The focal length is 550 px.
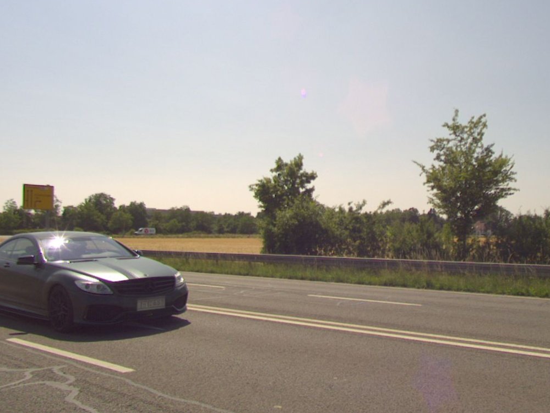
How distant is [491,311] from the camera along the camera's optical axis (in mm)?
10079

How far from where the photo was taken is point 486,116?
20.4m

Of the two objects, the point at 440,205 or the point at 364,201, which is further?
the point at 364,201

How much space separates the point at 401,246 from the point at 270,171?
838 cm

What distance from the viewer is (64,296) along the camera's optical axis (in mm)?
8792

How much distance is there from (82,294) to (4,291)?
1.46 m

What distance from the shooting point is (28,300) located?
889cm

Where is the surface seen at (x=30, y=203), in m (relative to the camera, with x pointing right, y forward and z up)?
(-17.97, 43.01, 0.18)

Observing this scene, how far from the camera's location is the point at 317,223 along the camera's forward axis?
2402 centimetres

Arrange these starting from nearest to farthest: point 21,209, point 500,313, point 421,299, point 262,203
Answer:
point 500,313 → point 421,299 → point 262,203 → point 21,209

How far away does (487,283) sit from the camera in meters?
14.4

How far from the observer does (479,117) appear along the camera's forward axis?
20.6m

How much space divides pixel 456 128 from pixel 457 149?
84cm

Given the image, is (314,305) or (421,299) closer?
(314,305)

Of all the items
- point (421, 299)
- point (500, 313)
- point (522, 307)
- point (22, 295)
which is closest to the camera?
point (22, 295)

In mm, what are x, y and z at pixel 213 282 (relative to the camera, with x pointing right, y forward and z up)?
(-1898, 17759, -2344)

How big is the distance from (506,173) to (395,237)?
533cm

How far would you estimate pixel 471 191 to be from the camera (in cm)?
1992

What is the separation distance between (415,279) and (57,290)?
10.4 m

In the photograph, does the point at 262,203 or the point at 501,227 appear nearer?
the point at 501,227

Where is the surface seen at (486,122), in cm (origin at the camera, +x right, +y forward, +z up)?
(854, 2145, 332)

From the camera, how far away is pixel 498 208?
2183 cm

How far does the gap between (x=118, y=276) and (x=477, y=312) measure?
6.37 m
